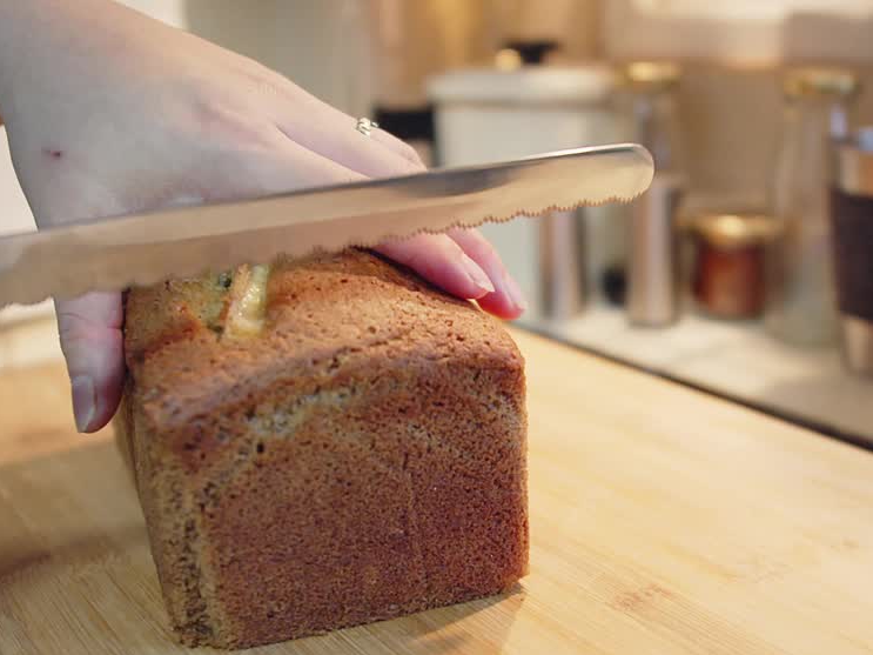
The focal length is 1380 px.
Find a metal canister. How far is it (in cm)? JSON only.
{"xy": [656, 201], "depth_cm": 83.3}
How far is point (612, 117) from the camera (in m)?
0.89
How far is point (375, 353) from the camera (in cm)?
48.5
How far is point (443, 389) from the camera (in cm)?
49.5
